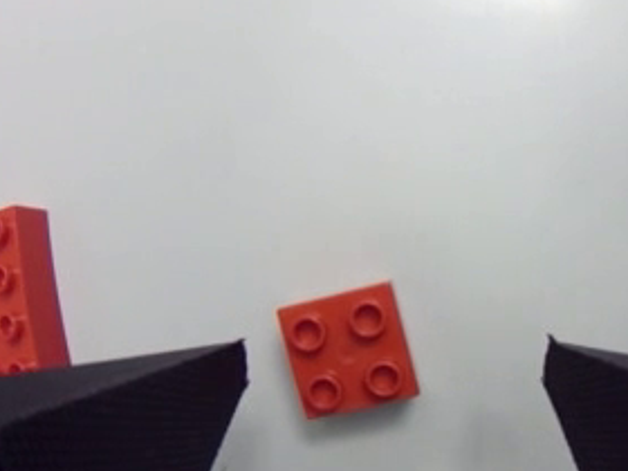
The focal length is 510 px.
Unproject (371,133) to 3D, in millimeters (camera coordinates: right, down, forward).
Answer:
(17, -31, 150)

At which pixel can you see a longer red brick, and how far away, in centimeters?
(12, 288), 15.1 centimeters

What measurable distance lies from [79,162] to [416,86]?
0.392ft

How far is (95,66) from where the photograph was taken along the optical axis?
0.17m

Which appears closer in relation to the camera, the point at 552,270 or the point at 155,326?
the point at 552,270

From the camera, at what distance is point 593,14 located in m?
0.14

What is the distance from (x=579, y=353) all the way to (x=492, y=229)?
6.0cm

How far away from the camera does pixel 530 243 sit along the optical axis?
0.14 m

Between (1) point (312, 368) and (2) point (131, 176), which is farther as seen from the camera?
(2) point (131, 176)

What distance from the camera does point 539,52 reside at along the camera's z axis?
0.466ft

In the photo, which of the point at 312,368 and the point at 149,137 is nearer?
the point at 312,368

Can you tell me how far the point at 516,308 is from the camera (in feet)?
0.46

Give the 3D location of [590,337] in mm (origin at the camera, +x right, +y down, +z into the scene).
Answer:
(82, 32, 135)

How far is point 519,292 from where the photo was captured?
140 mm

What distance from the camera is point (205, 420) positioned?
98 millimetres

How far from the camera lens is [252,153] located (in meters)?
0.16

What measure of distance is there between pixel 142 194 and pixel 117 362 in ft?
0.29

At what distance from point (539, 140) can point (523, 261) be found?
0.122 ft
